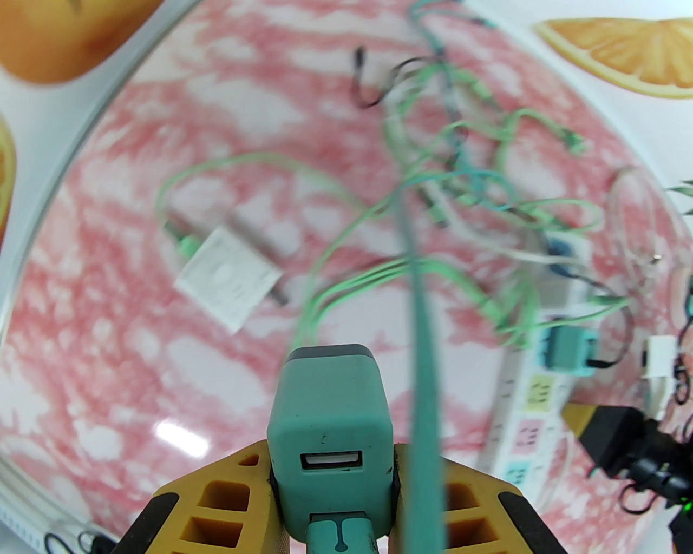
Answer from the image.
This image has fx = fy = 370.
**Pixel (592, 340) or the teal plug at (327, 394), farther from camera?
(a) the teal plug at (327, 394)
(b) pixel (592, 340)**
b

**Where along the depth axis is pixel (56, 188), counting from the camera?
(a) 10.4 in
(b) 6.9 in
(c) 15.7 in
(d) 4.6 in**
a

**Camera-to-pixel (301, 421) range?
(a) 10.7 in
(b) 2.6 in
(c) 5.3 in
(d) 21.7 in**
b

